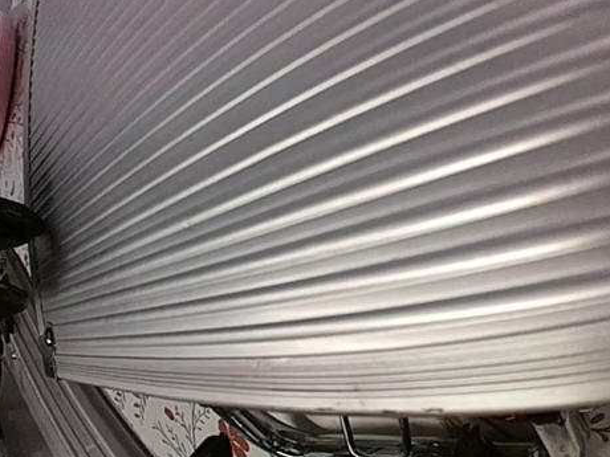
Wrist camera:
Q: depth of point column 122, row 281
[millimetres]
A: 89 millimetres.
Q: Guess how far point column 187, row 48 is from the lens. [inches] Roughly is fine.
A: 3 inches.
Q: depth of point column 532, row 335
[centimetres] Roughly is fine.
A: 4 centimetres.
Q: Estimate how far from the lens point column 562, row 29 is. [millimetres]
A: 34 millimetres.
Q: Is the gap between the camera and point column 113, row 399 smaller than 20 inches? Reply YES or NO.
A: YES.
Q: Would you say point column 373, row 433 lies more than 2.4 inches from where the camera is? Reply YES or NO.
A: YES.
